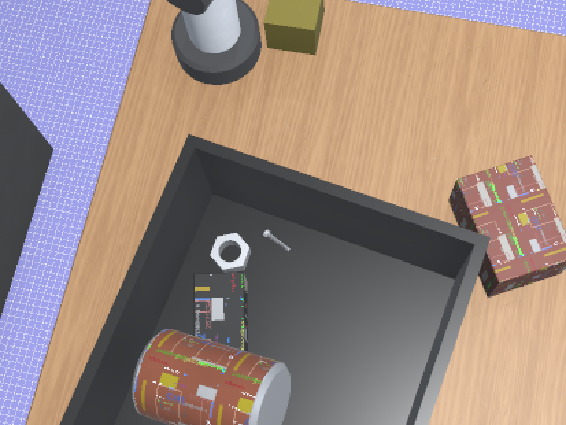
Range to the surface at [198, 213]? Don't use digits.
Eighty-one centimetres.
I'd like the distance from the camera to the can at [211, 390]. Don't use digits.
Sixty-seven centimetres.
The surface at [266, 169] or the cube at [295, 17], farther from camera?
The cube at [295, 17].
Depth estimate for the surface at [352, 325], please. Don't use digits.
Eighty centimetres.
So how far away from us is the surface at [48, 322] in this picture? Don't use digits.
One hundred fifty-two centimetres.
